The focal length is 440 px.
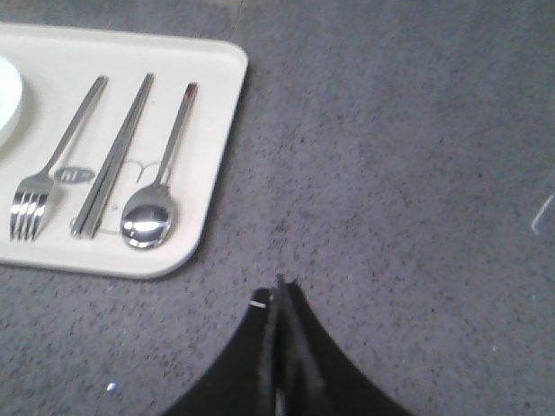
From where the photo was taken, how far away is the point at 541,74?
45.0 cm

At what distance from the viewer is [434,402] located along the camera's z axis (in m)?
0.248

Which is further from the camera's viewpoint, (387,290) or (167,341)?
(387,290)

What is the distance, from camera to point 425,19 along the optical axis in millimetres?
514

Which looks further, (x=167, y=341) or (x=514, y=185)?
(x=514, y=185)

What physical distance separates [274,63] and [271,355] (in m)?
0.411

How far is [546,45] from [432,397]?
419 millimetres

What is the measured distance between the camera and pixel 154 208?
319 mm

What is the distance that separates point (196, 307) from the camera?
0.280 metres

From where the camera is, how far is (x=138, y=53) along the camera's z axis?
45.6cm

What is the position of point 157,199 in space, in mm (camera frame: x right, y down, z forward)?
(-88, -6, 324)

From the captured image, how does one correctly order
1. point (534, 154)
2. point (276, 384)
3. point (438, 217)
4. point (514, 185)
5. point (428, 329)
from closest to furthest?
point (276, 384) → point (428, 329) → point (438, 217) → point (514, 185) → point (534, 154)

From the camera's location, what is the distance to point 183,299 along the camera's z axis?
0.930 ft

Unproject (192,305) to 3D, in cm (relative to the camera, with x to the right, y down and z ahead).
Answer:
(-5.3, 6.2, 28.0)

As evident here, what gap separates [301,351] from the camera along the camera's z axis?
8.1 centimetres

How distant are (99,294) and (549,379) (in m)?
0.273

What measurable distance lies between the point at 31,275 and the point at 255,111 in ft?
0.731

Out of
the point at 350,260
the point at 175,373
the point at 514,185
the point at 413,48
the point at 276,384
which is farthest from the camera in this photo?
the point at 413,48

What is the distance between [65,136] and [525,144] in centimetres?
38.8

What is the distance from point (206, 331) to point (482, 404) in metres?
0.160

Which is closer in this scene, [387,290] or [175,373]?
[175,373]

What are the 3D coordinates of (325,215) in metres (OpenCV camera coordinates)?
(0.035, 0.005, 0.329)

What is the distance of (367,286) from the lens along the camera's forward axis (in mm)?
293
